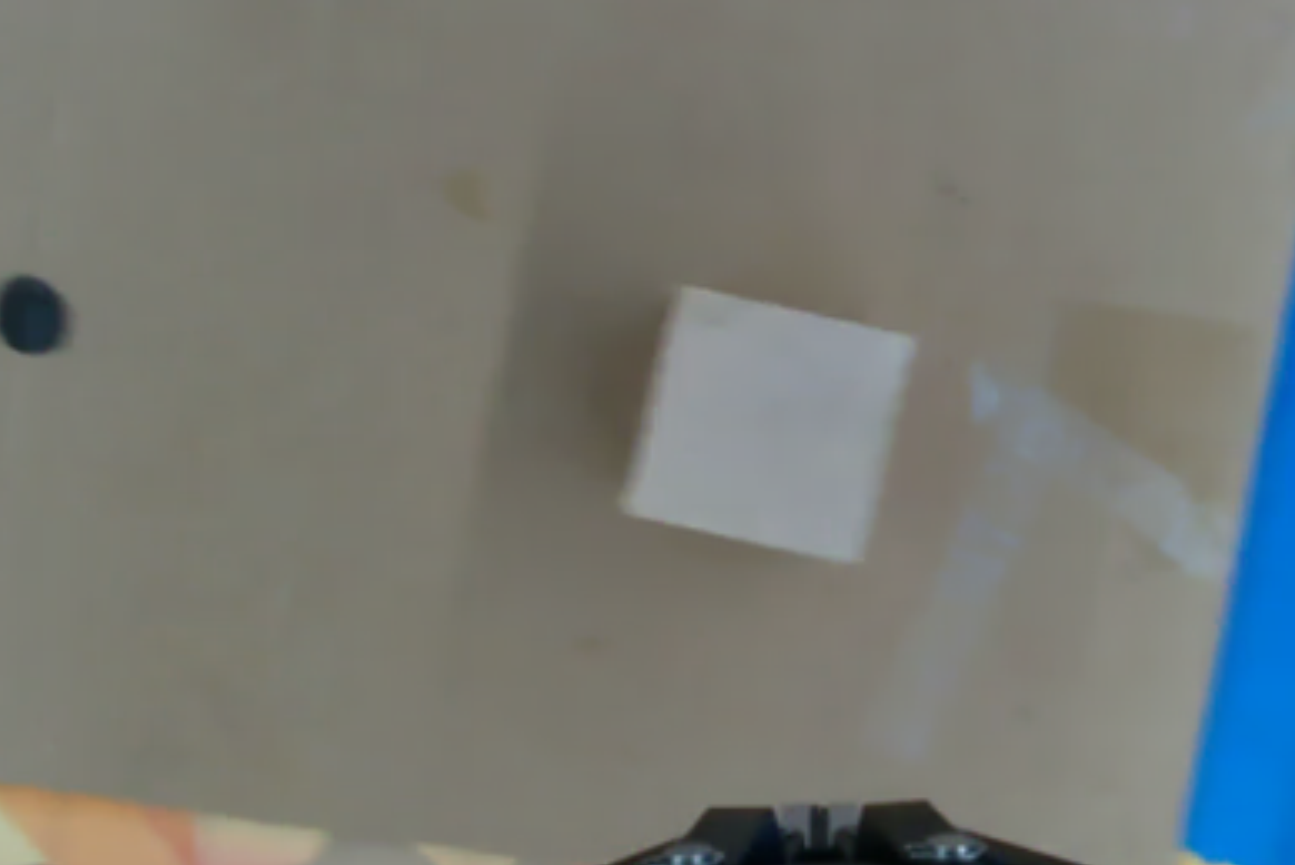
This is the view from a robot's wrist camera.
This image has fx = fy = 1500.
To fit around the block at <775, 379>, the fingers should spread 6 cm.
